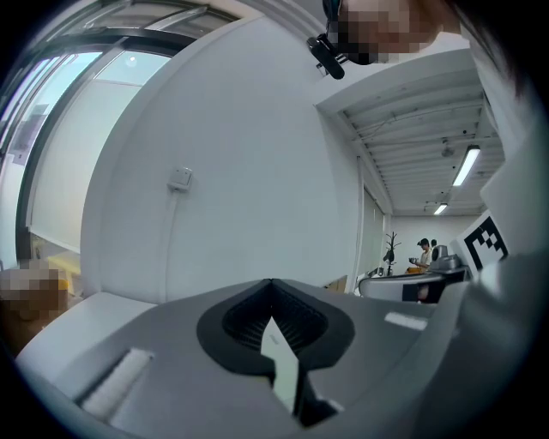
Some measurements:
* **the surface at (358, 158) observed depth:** 176.5 centimetres
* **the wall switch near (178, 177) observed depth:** 41.9 centimetres
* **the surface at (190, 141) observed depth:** 45.8 centimetres
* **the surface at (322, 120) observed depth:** 112.5 centimetres
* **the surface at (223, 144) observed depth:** 54.6 centimetres
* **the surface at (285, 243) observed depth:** 75.2 centimetres
